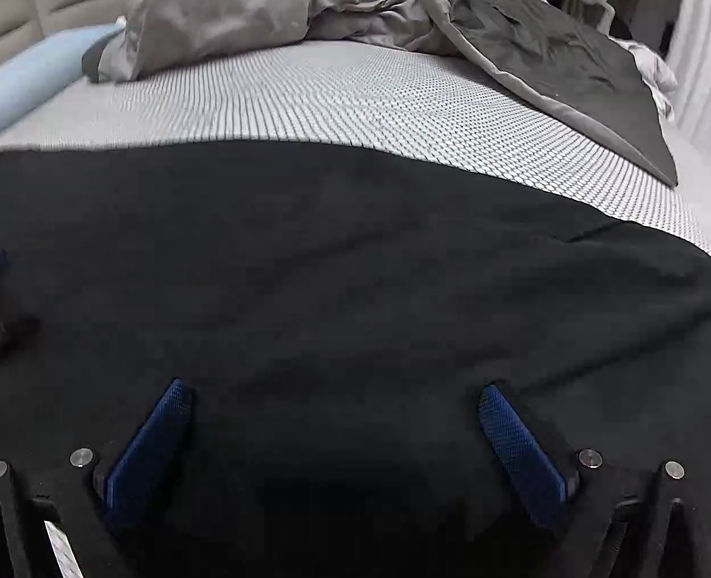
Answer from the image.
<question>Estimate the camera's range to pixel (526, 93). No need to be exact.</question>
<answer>16 in</answer>
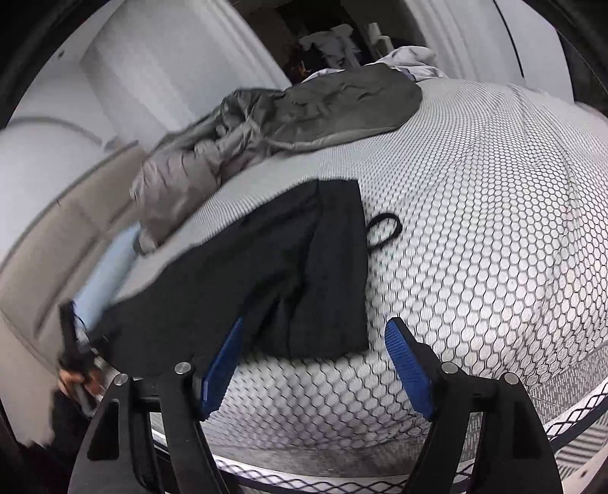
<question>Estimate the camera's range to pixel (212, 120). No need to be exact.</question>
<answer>32 in</answer>
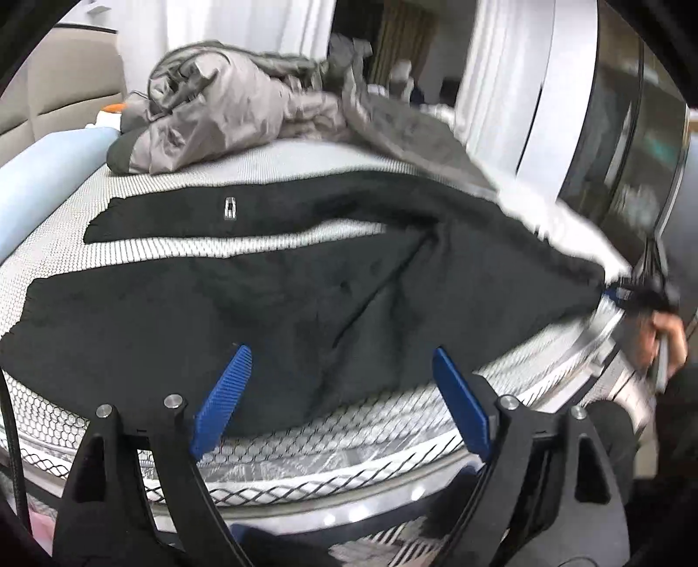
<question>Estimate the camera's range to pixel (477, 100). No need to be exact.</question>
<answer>64 in</answer>
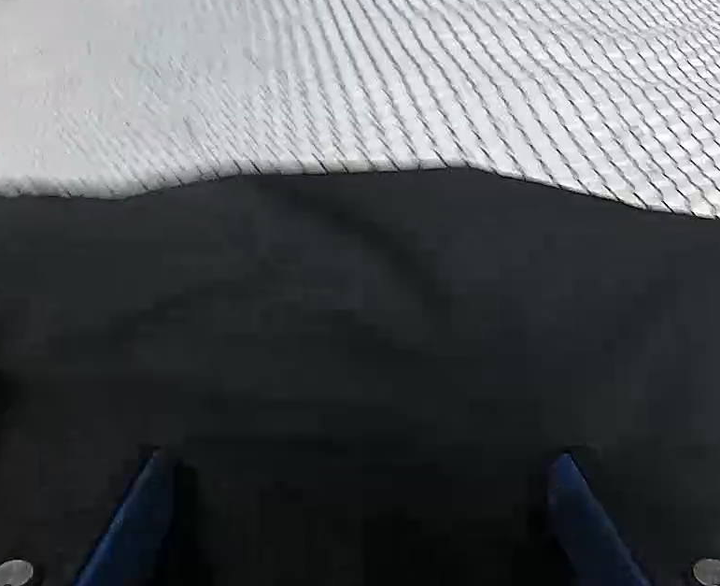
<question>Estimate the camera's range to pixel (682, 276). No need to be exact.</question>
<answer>6 in</answer>
